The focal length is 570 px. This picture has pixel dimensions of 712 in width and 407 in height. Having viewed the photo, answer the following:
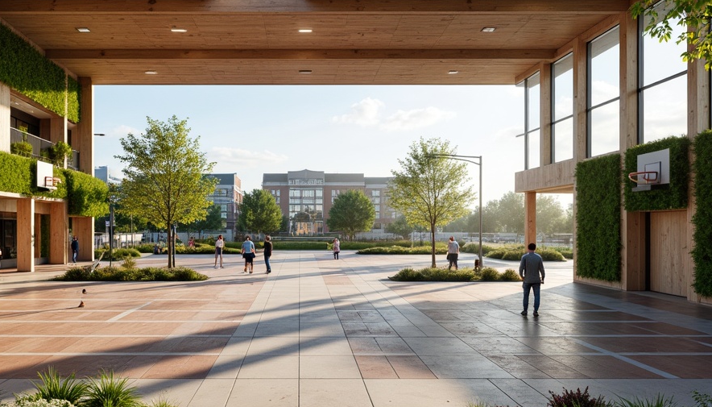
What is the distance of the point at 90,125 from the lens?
1191 inches

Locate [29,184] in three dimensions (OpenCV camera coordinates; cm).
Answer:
(-1428, -84, 2339)

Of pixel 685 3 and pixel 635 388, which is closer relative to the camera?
pixel 685 3

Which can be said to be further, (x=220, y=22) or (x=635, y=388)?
(x=220, y=22)

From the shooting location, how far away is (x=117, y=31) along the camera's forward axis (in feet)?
69.4

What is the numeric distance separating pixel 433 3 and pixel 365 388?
14995 mm

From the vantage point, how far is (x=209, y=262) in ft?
110

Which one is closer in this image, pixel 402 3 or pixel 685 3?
pixel 685 3

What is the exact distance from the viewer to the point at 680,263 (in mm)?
18025

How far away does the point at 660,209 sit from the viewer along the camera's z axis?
1812cm

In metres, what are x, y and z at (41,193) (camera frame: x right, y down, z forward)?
(-14.39, -0.47, 24.55)

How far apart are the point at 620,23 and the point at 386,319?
14.0 meters

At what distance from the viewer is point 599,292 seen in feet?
64.4

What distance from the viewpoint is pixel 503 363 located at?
28.5 ft

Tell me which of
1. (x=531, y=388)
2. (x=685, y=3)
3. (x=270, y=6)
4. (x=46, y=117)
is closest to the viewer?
(x=685, y=3)

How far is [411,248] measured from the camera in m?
46.5

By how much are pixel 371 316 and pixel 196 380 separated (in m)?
6.34

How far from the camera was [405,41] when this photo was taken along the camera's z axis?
2301cm

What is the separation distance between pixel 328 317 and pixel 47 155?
68.9ft

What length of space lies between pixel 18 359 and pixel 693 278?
16.8 meters

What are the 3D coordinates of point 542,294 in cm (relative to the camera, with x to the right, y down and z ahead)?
(583, 287, 1876)

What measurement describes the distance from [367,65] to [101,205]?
17452 millimetres

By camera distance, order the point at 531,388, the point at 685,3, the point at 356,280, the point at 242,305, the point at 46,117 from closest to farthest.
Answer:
the point at 685,3
the point at 531,388
the point at 242,305
the point at 356,280
the point at 46,117
